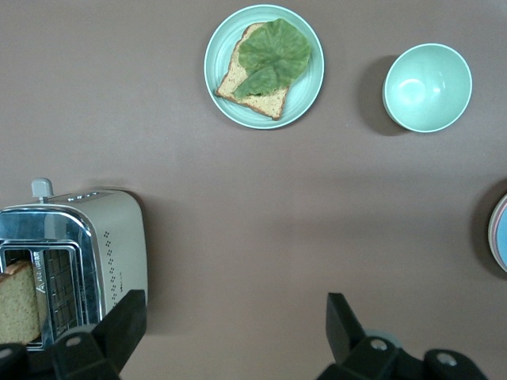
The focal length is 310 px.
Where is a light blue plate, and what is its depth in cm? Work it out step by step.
Location: (303, 91)
Edge pixels: (204, 66), (323, 66)
Size in the image = 323 - 204 = 119 px
Physical size ~ 19.7 cm
Distance = focal length * physical size / size in the image = 310 * 19.7 / 119 = 51.3 cm
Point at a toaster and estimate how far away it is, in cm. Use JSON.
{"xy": [81, 239], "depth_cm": 39.3}
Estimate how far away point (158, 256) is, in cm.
57.8
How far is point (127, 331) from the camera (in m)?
0.131
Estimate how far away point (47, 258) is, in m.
0.410
